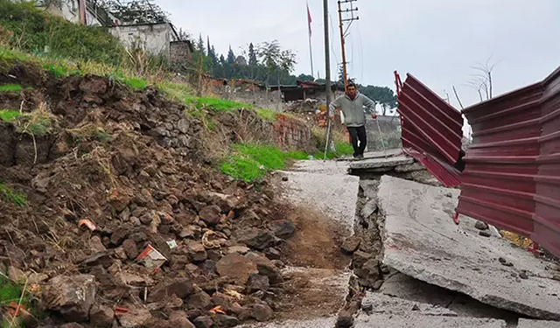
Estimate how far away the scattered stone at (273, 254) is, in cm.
397.7
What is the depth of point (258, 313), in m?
2.79
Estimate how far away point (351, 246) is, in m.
4.27
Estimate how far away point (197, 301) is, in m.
2.79
